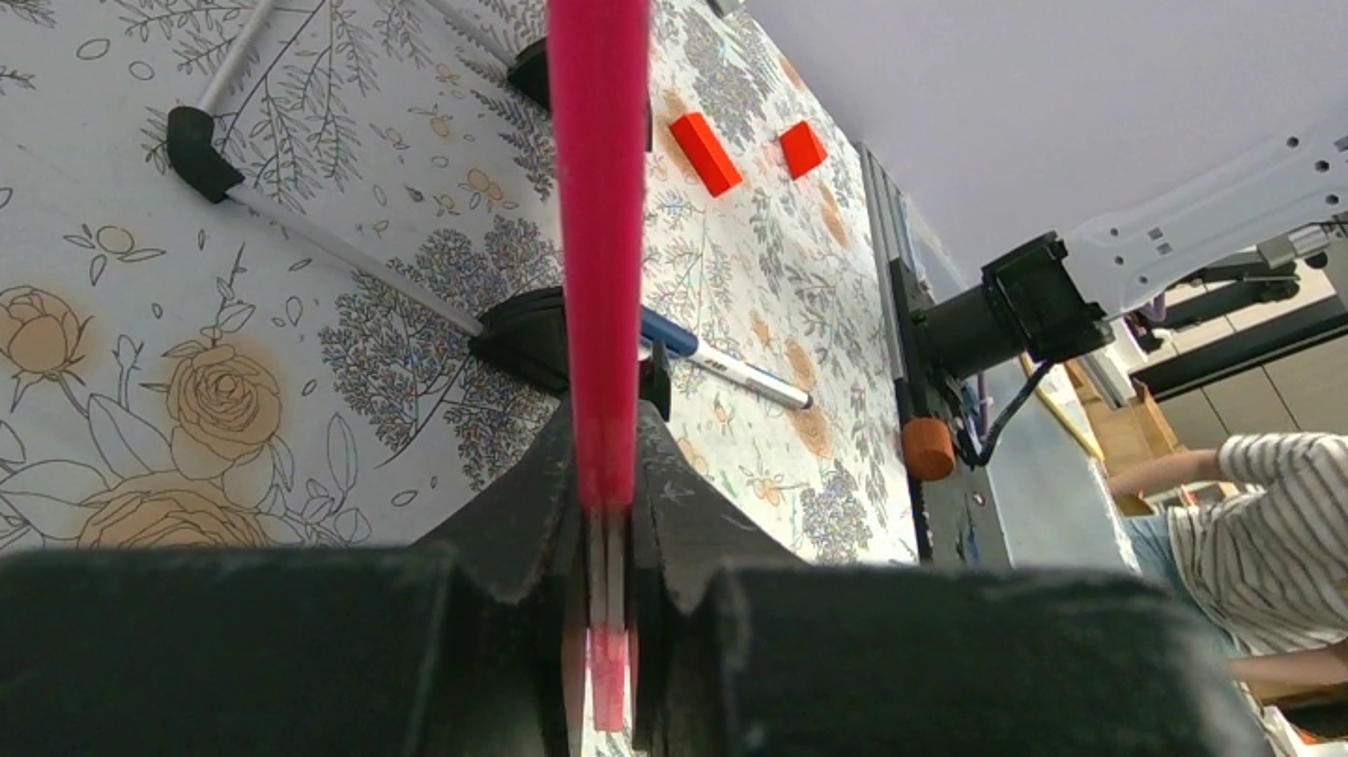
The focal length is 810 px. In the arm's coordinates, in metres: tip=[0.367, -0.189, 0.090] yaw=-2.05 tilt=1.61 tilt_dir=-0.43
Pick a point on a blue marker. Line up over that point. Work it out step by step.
Blue marker: at (660, 328)
Spot straight below the gripper: (363, 561)
Gap right in the picture ≈ 0.102 m
Gap up in the picture ≈ 0.138 m
Picture right, in the arm's axes = (cos(yaw), sin(yaw)) = (cos(-2.05), sin(-2.05)) = (-0.461, -0.887)
Picture up, in the arm's axes = (-sin(yaw), cos(yaw)) = (0.887, -0.461)
Move = gap right × picture right + gap up × picture up = 0.102 × (-0.461, -0.887) + 0.138 × (0.887, -0.461) = (0.075, -0.154) m
Goal = tip + move = (0.367, -0.189) + (0.075, -0.154) = (0.442, -0.343) m
Distance to move = √(0.075² + (-0.154)²) = 0.171 m
Lined up to begin with (within 0.02 m)? 0.171 ≥ 0.02, so no
